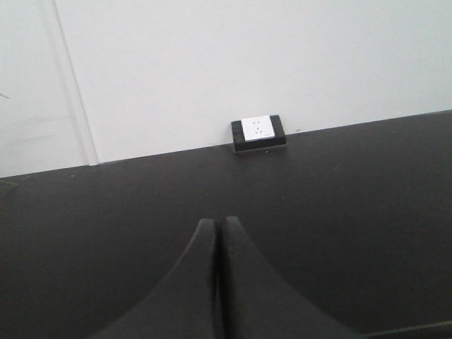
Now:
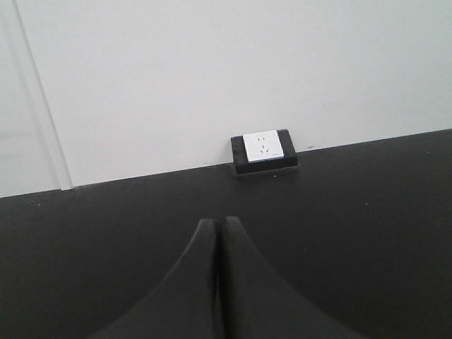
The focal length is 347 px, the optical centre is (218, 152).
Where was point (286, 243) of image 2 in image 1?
[271, 195]
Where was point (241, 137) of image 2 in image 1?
[239, 121]
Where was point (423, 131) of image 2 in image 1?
[393, 116]
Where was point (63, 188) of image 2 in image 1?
[91, 164]
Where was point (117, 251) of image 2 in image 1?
[142, 203]
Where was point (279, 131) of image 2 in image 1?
[271, 116]
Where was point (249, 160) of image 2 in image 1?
[246, 139]
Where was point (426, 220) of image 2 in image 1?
[378, 178]
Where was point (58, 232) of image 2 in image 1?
[93, 193]
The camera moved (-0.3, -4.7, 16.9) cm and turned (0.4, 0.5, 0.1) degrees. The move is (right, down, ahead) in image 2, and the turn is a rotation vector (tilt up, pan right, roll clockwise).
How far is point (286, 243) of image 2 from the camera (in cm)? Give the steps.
In image 1: (271, 195)
Lens distortion: small
Without the rotation = (271, 195) rotated by (-0.4, -0.5, -0.1) degrees = (268, 197)
Disparity in y = 197 - 243 = -46 px
Pixels from centre = 197 - 152 = 45 px
Depth = (focal length × move down - pixels from centre × move ahead) / disparity = (347 × (-4.7) - 45 × 16.9) / (-46) = (-1630.9 - 760.5) / (-46) = -2391.4 / (-46) = 52.0 cm
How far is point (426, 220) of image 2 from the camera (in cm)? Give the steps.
In image 1: (378, 178)
Lens distortion: small
Without the rotation = (378, 178) rotated by (-0.4, -0.5, -0.1) degrees = (374, 180)
Disparity in x = 374 - 426 = -52 px
Pixels from centre = 374 - 218 = 156 px
Depth = (focal length × move right - pixels from centre × move ahead) / disparity = (347 × (-0.3) - 156 × 16.9) / (-52) = (-104.1 - 2636.4) / (-52) = -2740.5 / (-52) = 52.7 cm
